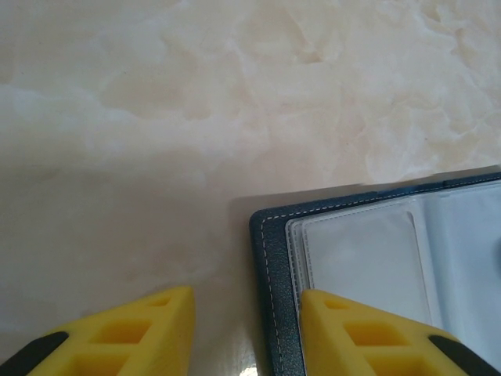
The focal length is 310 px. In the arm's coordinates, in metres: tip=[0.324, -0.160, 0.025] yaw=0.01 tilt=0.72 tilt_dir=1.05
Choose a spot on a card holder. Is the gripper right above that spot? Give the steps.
Card holder: at (274, 259)
Where the gripper would land: (233, 296)
Offset right in the image ~ 0.011 m
Offset up in the image ~ 0.012 m
Image right, in the arm's axes = (cos(yaw), sin(yaw)) = (cos(0.01), sin(0.01)) = (1.000, 0.010)
Image up, in the arm's axes = (-sin(yaw), cos(yaw)) = (-0.010, 1.000)
Move = offset right * image right + offset up * image up = 0.011 * (1.000, 0.010) + 0.012 * (-0.010, 1.000) = (0.011, 0.012) m
Goal = tip + move = (0.324, -0.160) + (0.011, 0.012) = (0.335, -0.148) m
Distance to move = sqrt(0.011**2 + 0.012**2) = 0.016 m
Lined up (within 0.02 m)? 0.016 < 0.02, so yes
